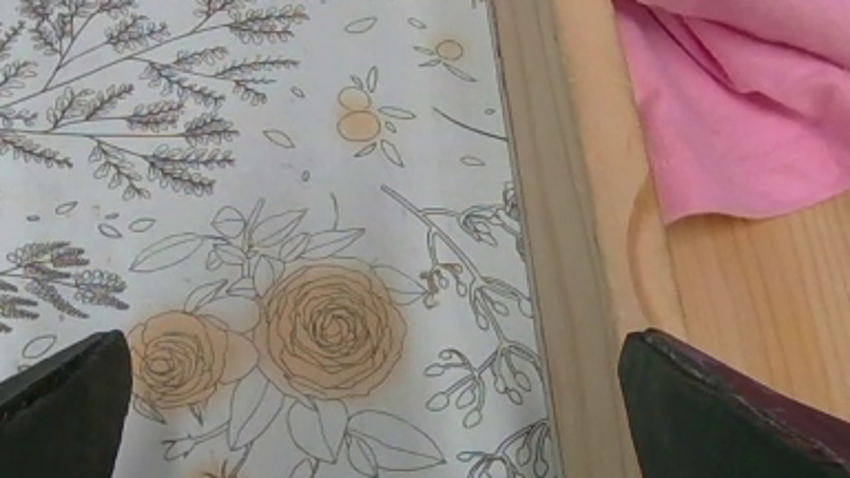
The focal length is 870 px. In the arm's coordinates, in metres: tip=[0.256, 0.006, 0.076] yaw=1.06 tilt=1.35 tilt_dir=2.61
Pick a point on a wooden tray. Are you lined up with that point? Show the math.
Wooden tray: at (815, 346)
Where the gripper would land if lowered straight down: (347, 458)
Gap right in the picture ≈ 0.129 m
Gap up in the picture ≈ 0.033 m
Picture right, in the arm's axes = (cos(yaw), sin(yaw)) = (cos(1.06), sin(1.06)) = (0.489, 0.872)
Picture up, in the arm's axes = (-sin(yaw), cos(yaw)) = (-0.872, 0.489)
Move = gap right × picture right + gap up × picture up = 0.129 × (0.489, 0.872) + 0.033 × (-0.872, 0.489) = (0.034, 0.129) m
Target = tip + move = (0.256, 0.006) + (0.034, 0.129) = (0.290, 0.135) m
Distance to move = √(0.034² + 0.129²) = 0.133 m
Lined up (within 0.02 m)? 0.133 ≥ 0.02, so no
